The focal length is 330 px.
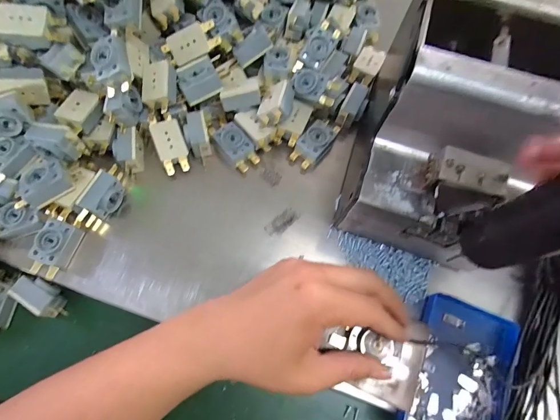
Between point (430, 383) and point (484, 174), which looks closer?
point (484, 174)

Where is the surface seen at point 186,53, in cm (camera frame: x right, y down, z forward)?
(-9.1, -15.3, 31.3)

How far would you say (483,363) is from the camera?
0.274 metres

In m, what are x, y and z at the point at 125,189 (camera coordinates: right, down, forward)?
(-0.153, -0.021, 0.315)

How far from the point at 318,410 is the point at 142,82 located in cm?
33.3

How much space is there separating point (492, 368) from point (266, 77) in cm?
32.4

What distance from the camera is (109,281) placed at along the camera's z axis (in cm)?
27.6

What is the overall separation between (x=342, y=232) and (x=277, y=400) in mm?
156

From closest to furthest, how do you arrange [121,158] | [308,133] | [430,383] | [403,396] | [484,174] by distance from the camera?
[484,174]
[403,396]
[430,383]
[121,158]
[308,133]

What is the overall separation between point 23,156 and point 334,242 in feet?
0.939

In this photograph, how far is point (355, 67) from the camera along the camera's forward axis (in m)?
0.355

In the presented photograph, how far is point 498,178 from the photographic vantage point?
0.217m

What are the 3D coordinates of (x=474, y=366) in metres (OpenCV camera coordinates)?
(0.156, 0.126, 0.272)

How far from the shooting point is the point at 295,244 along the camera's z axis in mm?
302

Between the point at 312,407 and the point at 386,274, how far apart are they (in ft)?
0.427

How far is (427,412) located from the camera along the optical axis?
0.848 feet

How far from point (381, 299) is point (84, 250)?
0.837ft

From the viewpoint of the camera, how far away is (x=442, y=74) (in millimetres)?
196

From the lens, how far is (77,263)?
0.283 m

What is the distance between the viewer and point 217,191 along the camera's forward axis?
0.321 meters

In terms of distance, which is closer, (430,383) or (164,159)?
(430,383)

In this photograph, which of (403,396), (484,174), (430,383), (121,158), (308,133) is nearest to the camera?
(484,174)

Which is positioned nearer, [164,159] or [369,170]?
[369,170]
